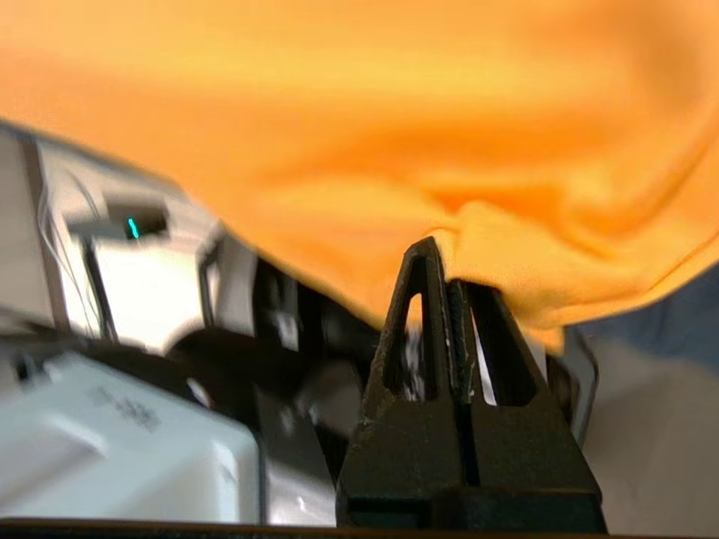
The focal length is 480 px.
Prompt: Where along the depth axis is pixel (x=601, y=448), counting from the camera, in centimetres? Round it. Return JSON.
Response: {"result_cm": 77}

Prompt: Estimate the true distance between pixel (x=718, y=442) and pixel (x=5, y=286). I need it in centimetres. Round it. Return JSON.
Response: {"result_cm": 162}

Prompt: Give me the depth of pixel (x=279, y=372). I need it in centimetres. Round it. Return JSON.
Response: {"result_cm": 42}

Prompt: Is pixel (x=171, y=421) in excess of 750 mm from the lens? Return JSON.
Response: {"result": false}

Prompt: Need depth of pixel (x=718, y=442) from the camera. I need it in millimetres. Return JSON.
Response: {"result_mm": 671}

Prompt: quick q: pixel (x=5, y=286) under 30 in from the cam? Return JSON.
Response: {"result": false}

